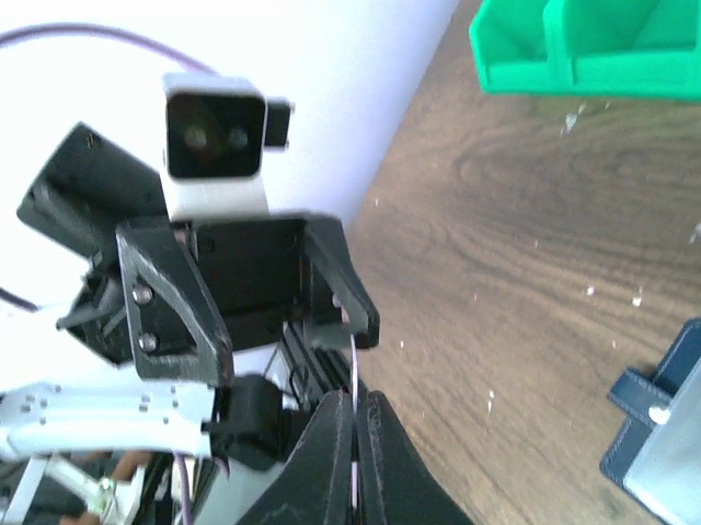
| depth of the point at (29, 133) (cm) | 57 |
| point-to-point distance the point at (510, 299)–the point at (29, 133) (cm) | 64 |
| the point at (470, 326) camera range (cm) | 39 |
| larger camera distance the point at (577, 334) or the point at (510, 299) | point at (510, 299) |
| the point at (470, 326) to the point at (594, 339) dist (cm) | 12 |
